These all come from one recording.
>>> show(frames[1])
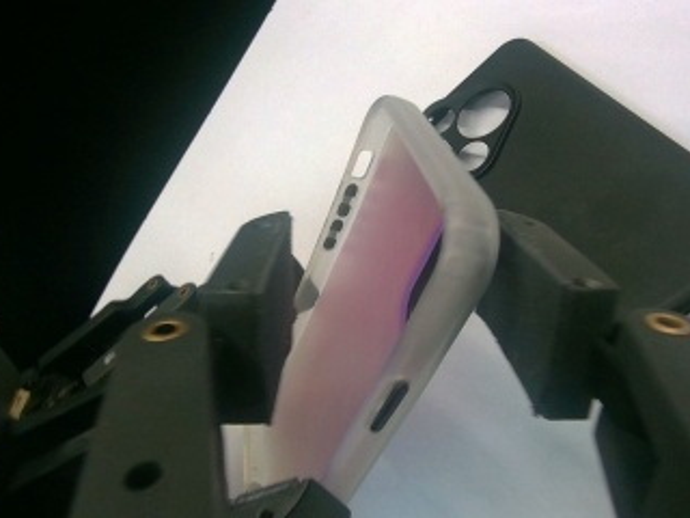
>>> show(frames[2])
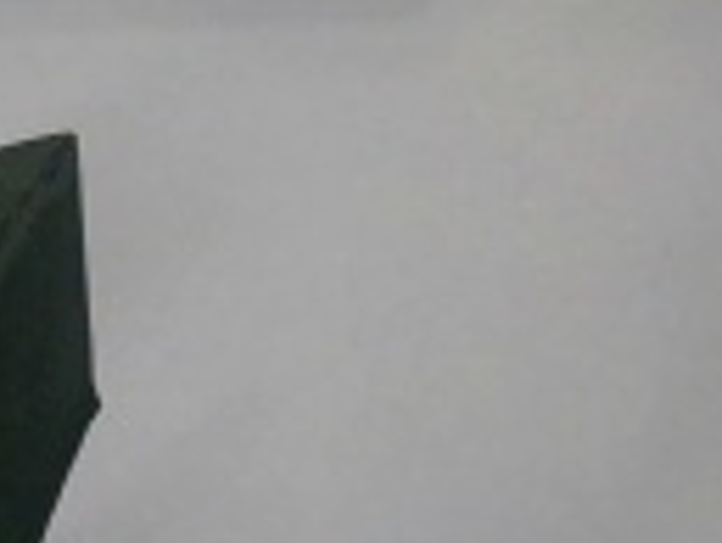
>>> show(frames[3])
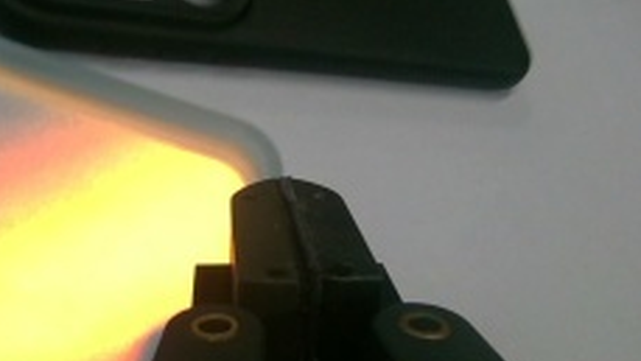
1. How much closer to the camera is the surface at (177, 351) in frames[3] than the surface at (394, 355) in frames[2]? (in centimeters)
14
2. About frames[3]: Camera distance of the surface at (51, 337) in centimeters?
11
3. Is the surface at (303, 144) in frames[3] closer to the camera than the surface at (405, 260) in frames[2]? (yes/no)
yes
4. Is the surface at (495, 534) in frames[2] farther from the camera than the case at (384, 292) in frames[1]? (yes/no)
yes
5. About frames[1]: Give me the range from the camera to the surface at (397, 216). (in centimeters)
11
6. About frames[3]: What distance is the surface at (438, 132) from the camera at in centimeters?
19
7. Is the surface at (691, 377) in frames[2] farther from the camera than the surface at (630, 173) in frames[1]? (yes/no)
yes
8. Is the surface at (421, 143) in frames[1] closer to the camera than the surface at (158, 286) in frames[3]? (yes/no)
yes
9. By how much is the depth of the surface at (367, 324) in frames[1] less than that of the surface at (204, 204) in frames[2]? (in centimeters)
9
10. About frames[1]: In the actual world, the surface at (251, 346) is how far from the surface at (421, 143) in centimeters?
6
